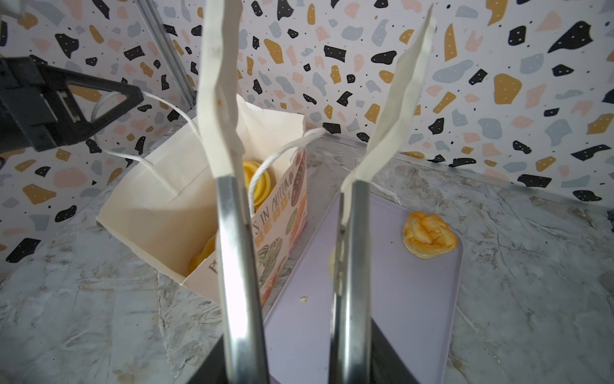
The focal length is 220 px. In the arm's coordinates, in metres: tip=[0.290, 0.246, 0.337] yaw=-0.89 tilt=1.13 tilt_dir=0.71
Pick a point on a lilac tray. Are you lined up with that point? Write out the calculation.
Lilac tray: pixel (398, 316)
Where the gripper would land if lowered vertically: (314, 354)
Error right in the picture ≈ 0.146 m
Error up in the picture ≈ 0.047 m
Picture right, in the arm's axes = (cos(yaw), sin(yaw)) = (cos(-0.89), sin(-0.89)) = (0.629, -0.777)
Picture up, in the arm's axes = (-sin(yaw), cos(yaw)) = (0.777, 0.629)
Move = error right · picture right + error up · picture up = 0.146 · (0.629, -0.777) + 0.047 · (0.777, 0.629) = (0.128, -0.084) m
Target = tip + move = (0.290, 0.246) + (0.128, -0.084) = (0.418, 0.162) m
Distance to move = √(0.128² + (-0.084)²) = 0.153 m
Lined up (within 0.02 m)? 0.153 ≥ 0.02, so no
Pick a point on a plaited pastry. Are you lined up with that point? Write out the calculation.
Plaited pastry: pixel (430, 234)
Where the gripper would land if lowered vertically: (314, 354)
Error right in the picture ≈ 0.227 m
Error up in the picture ≈ 0.167 m
Picture right, in the arm's axes = (cos(yaw), sin(yaw)) = (cos(-0.89), sin(-0.89)) = (0.629, -0.777)
Picture up, in the arm's axes = (-sin(yaw), cos(yaw)) = (0.777, 0.629)
Move = error right · picture right + error up · picture up = 0.227 · (0.629, -0.777) + 0.167 · (0.777, 0.629) = (0.273, -0.071) m
Target = tip + move = (0.290, 0.246) + (0.273, -0.071) = (0.563, 0.175) m
Distance to move = √(0.273² + (-0.071)²) = 0.282 m
Lined up (within 0.02 m)? 0.282 ≥ 0.02, so no
